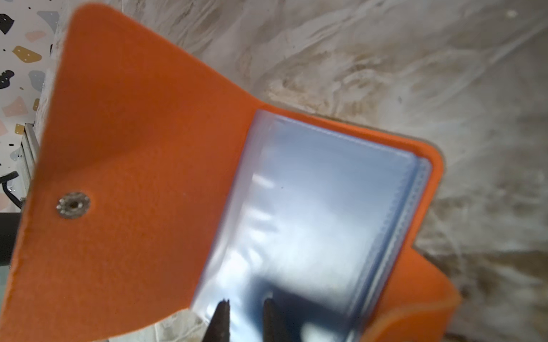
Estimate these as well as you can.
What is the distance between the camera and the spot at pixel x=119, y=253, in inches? 3 in
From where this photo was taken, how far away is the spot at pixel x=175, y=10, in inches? 7 in
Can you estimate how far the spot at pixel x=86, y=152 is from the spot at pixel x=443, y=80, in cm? 11 cm
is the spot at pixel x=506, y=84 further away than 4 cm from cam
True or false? true
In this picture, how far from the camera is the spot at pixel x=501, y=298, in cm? 7 cm
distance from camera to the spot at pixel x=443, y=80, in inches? 3 in
